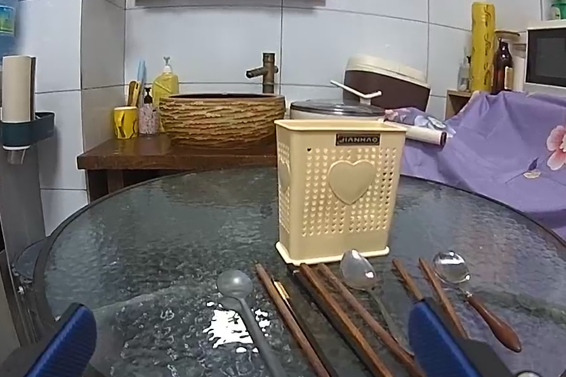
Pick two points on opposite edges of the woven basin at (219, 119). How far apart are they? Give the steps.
Actual span ≈ 14.7 cm
Edge pixels: (221, 94), (221, 147)
Span in pixels = 147 - 94 = 53 px
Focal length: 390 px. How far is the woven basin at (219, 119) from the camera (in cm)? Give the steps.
Distance = focal length × actual span / span in pixels = 390 × 14.7 / 53 = 108.2 cm
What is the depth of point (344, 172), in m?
0.41
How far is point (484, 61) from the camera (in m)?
1.22
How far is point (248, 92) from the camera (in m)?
1.44
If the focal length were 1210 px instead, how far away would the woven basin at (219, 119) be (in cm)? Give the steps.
Distance = focal length × actual span / span in pixels = 1210 × 14.7 / 53 = 335.6 cm
